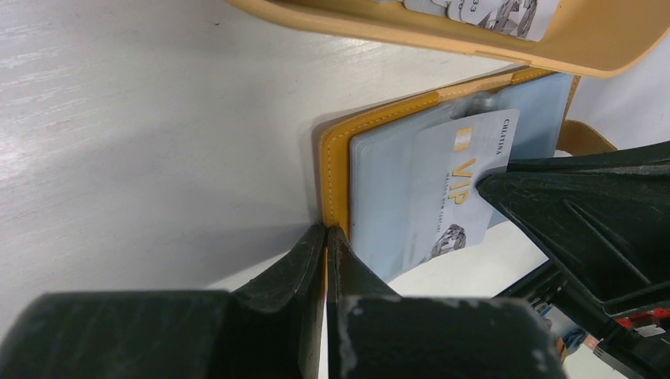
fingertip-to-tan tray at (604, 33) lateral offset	110 millimetres to the right
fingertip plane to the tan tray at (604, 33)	55 millimetres
